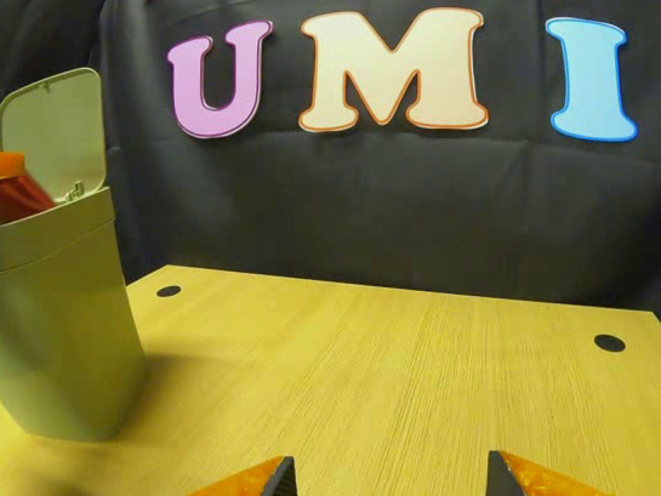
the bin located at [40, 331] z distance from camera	28 centimetres
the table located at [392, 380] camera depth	43 centimetres
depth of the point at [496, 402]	37 centimetres
